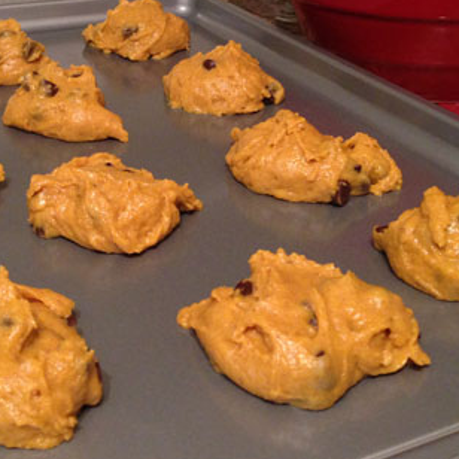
What's the overall length of the pumpkin cookie dough @ <304, 330> (cm)? Roughly is fine. Number only.

6

How far off is the pumpkin cookie dough @ <304, 330> from whoever took this picture (cm)? Roughly is fine. Number only.

31

